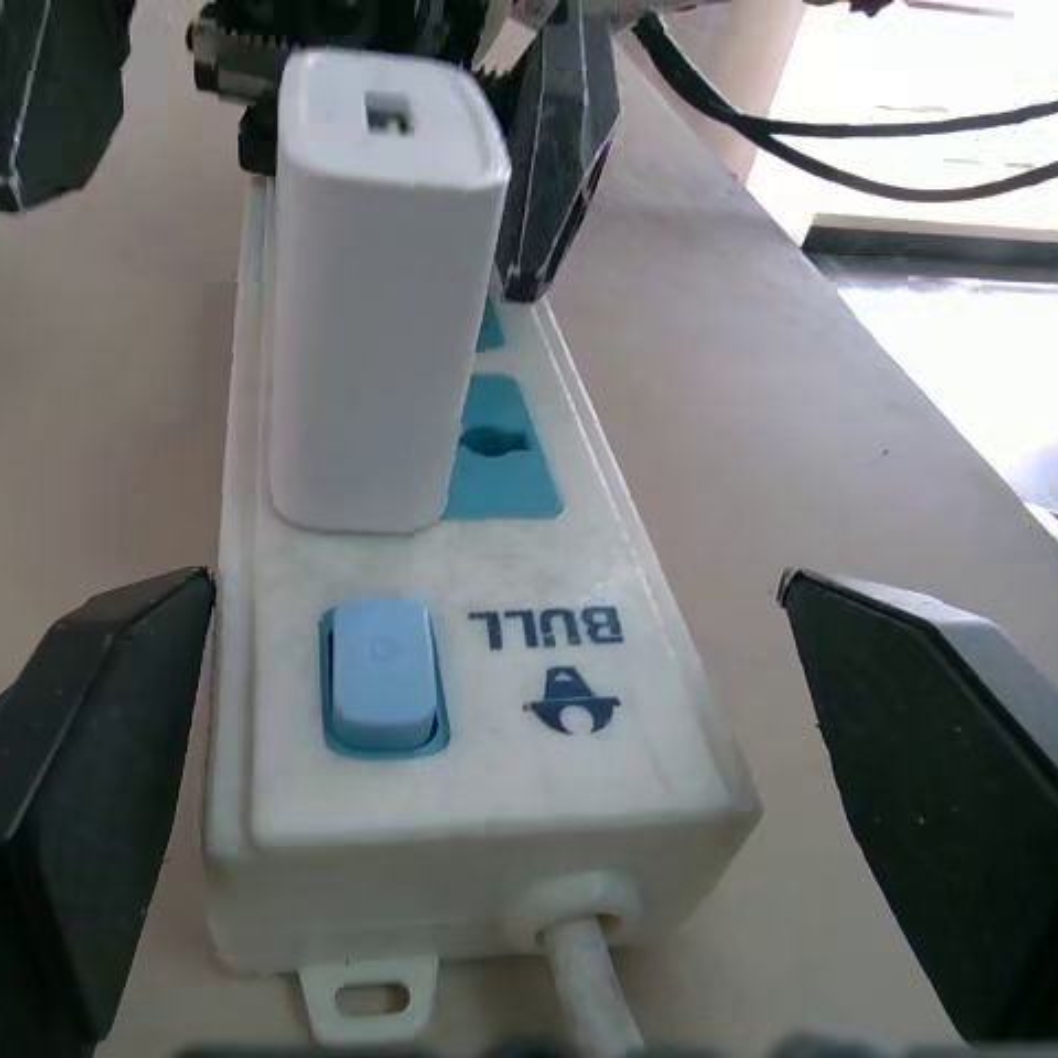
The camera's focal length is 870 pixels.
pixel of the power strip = (589, 726)
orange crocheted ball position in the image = not in the image
